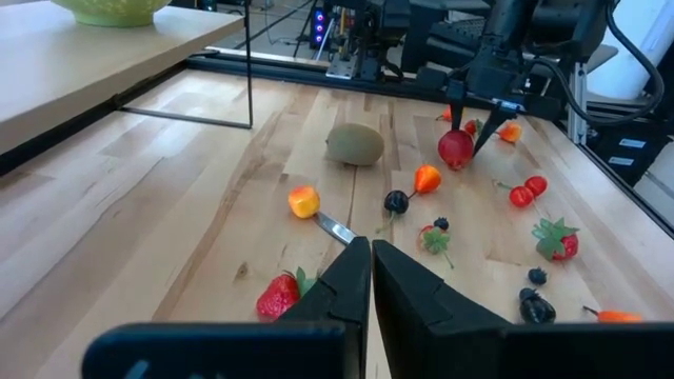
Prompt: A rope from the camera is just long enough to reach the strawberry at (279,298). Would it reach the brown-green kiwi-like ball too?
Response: No.

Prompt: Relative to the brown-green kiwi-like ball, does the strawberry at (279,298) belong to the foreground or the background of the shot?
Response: The foreground.

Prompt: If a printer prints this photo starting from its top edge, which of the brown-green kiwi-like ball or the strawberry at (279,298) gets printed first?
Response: The brown-green kiwi-like ball.

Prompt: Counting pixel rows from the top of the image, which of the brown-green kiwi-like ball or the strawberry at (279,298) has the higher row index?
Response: The strawberry.

